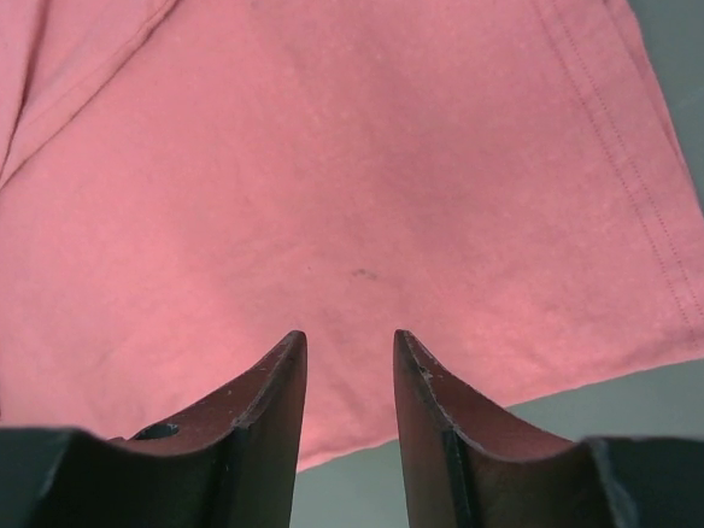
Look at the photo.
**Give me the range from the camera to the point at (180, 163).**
Around 27.2 cm.

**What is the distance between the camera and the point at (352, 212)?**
Its depth is about 24.3 cm.

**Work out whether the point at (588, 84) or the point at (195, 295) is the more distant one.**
I'd go with the point at (195, 295).

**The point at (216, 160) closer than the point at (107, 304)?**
yes

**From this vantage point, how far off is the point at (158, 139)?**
The camera is 27.3 cm from the point at (158, 139).

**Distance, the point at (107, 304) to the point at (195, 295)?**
Around 7.6 cm, point to point.

